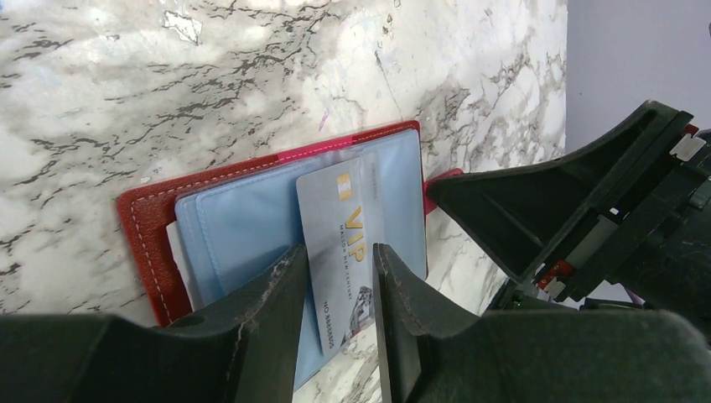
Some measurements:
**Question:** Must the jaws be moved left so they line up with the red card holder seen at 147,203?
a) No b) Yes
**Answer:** b

